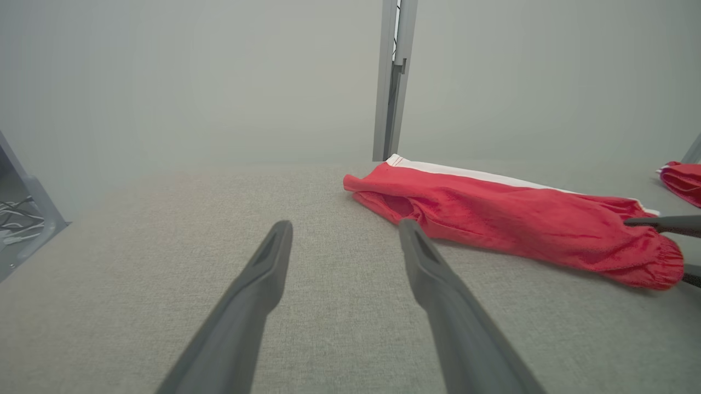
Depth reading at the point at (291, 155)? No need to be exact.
about 0.72 meters
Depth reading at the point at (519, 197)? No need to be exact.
about 0.24 meters
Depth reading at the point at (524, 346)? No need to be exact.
about 0.18 meters
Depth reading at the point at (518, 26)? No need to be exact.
about 0.60 meters
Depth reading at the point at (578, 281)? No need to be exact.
about 0.22 meters
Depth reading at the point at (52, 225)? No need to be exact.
about 0.76 meters
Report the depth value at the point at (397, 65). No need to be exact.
about 0.64 meters
